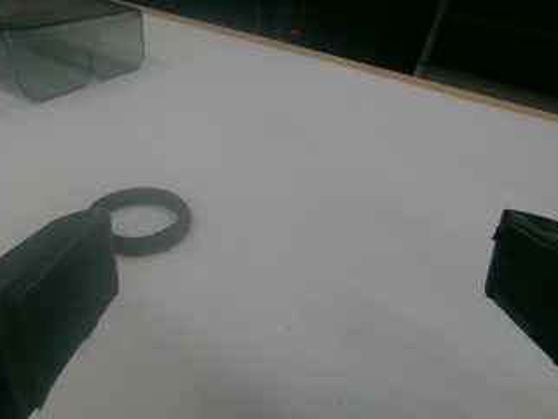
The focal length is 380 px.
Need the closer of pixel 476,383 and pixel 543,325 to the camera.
pixel 543,325

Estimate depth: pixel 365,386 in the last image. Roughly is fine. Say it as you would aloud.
thirteen centimetres

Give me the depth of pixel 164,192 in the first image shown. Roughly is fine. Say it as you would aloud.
twenty centimetres

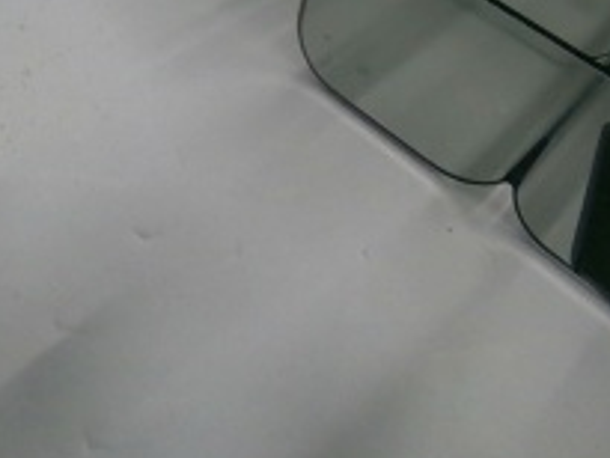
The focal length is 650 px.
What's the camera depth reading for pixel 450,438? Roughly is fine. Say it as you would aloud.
twelve centimetres

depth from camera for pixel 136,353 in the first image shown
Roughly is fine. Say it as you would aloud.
thirteen centimetres

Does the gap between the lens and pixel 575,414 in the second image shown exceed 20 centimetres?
no

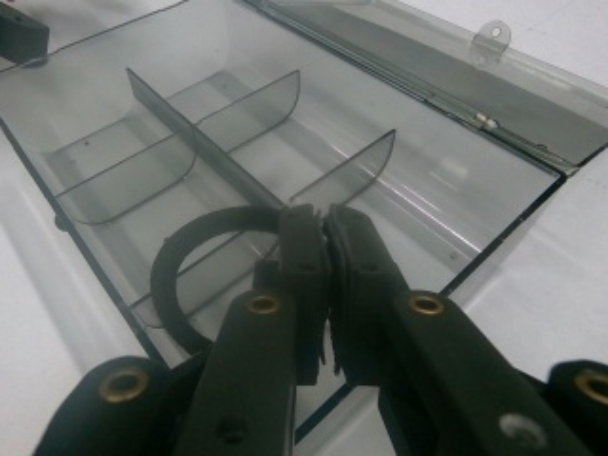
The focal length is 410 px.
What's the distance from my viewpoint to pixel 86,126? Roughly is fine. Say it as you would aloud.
twenty-one centimetres

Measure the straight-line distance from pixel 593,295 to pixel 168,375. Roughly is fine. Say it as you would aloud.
fifteen centimetres

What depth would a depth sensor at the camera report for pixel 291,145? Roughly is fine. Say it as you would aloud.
twenty centimetres

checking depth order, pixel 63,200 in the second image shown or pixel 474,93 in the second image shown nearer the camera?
pixel 63,200 in the second image shown

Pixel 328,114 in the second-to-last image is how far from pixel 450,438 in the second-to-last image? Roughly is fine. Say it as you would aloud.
eight centimetres

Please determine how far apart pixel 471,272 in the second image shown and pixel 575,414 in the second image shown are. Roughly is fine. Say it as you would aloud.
three centimetres

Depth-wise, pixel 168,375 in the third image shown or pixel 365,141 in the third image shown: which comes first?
pixel 168,375 in the third image shown

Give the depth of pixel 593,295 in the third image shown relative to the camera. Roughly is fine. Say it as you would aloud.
fifteen centimetres

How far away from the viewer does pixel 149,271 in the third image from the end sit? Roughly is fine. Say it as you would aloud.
sixteen centimetres

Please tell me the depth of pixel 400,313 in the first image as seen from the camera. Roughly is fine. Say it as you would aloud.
sixteen centimetres

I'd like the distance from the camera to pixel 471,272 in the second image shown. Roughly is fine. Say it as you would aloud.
fourteen centimetres

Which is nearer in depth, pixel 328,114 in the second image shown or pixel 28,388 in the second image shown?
pixel 28,388 in the second image shown

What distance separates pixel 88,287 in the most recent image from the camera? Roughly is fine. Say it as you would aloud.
fifteen centimetres

